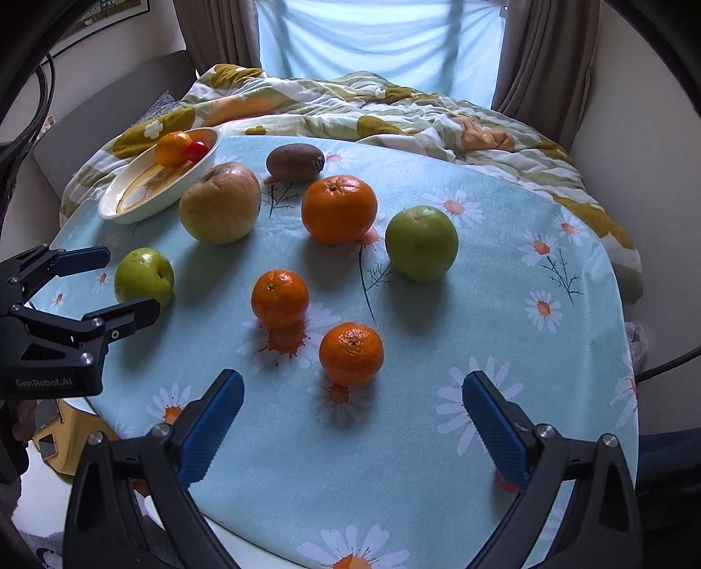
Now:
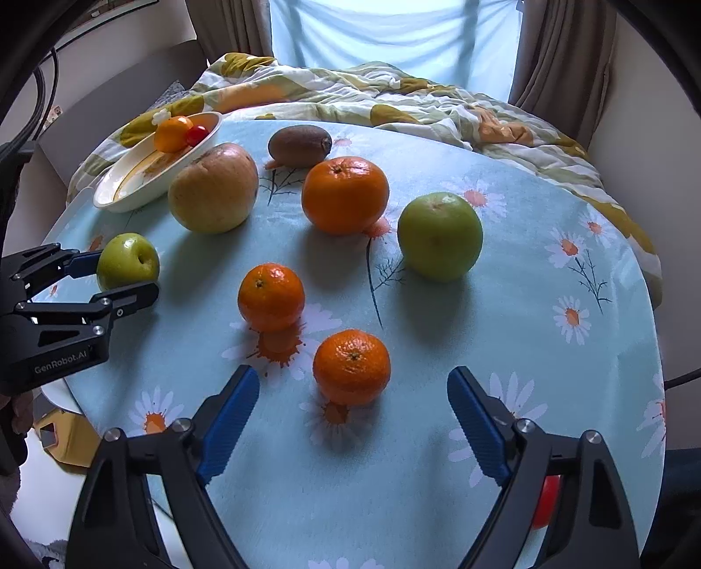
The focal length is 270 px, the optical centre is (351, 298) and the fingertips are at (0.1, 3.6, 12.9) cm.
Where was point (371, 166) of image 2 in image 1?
[361, 184]
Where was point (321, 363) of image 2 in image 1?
[326, 350]
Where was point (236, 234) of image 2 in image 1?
[242, 244]
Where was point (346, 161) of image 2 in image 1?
[340, 180]
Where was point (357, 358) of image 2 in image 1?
[356, 343]
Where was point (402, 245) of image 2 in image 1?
[390, 252]
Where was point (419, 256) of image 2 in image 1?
[404, 261]
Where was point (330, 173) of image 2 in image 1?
[326, 191]
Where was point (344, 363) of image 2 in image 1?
[346, 347]
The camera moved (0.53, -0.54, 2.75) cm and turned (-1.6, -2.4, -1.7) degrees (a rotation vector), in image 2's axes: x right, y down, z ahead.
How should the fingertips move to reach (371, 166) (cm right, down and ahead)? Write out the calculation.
In image 1: (361, 184)
Lens distortion: small
With the camera's turn undone = (361, 184) rotated by (1.6, 2.4, 1.7) degrees = (376, 175)
Parallax in y = 175 - 166 = 9 px, too small to triangulate
Depth by eye ≈ 15.7 cm
Right of the camera ≈ 1.3 cm
Down from the camera ≈ -8.4 cm
From the fingertips = (right, down, depth) - fingertips = (1.3, -8.4, 15.7) - (0.1, 3.6, 12.9) = (1.2, -12.0, 2.8) cm
Between the fingers? no
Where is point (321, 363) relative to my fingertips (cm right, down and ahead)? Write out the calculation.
In image 1: (326, 350)
Lens distortion: too large to triangulate
Depth by eye ≈ 11.6 cm
Right of the camera = (x - centre x) * depth / focal length = (321 - 351) * 11.6 / 270 = -1.3 cm
Down from the camera = (y - centre y) * depth / focal length = (363 - 298) * 11.6 / 270 = 2.8 cm
From the fingertips = (right, down, depth) - fingertips = (-1.3, 2.8, 11.6) - (0.1, 3.6, 12.9) = (-1.4, -0.8, -1.3) cm
Between the fingers? maybe
